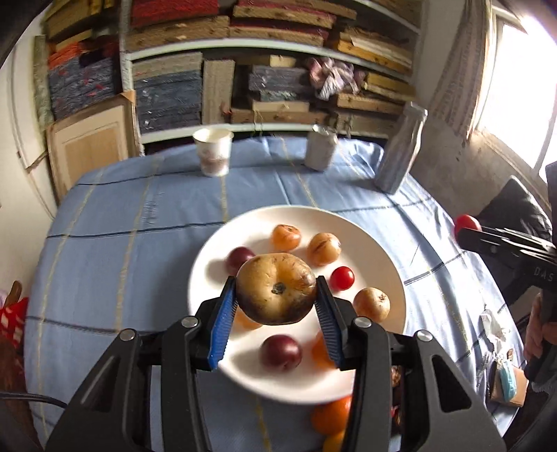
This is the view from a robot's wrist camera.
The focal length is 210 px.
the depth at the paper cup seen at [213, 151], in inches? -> 14.3
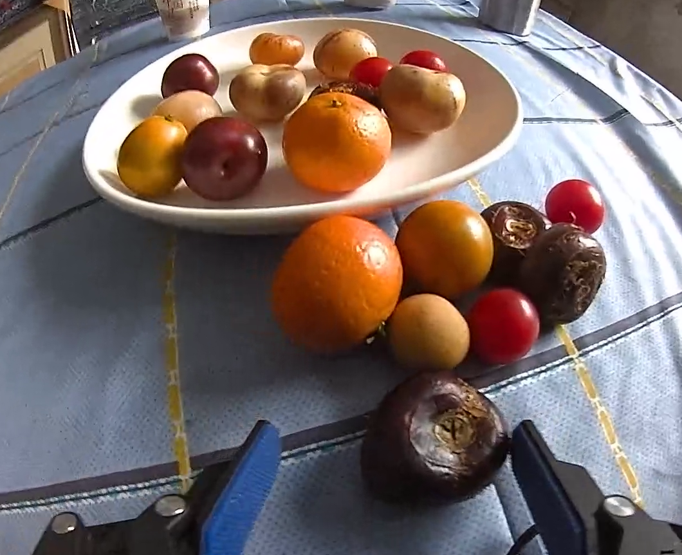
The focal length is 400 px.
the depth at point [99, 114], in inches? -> 7.8
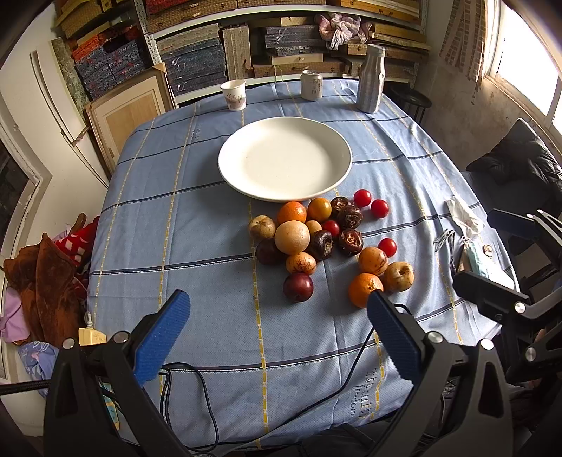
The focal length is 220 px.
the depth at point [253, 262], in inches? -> 12.7
